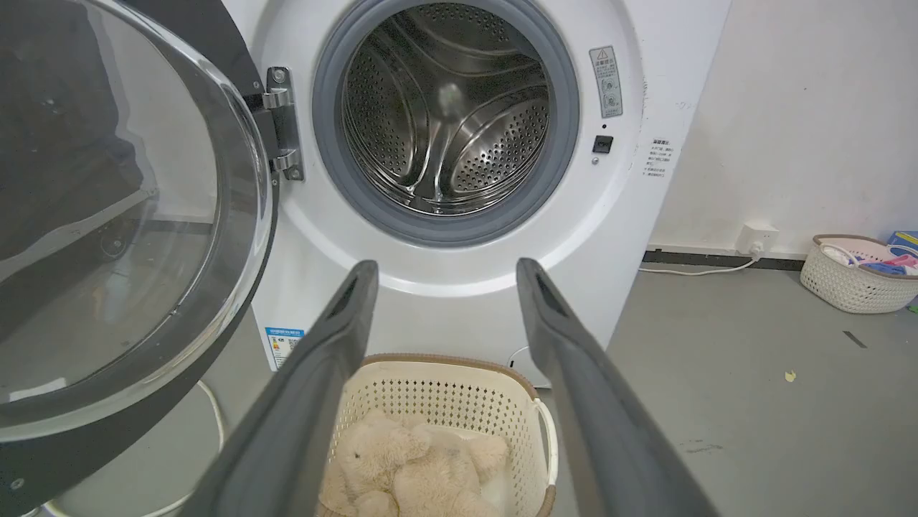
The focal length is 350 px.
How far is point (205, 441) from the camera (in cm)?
56.4
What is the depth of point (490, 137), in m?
0.743
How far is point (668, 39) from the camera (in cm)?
37.3
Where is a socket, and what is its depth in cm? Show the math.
Pixel: (760, 232)
Edges: (738, 238), (776, 238)
Span in the image = 776 − 738 = 38 px
Real span ≈ 10.9 cm
Distance from the camera = focal length × real span / span in the image = 350 × 10.9 / 38 = 100.4 cm
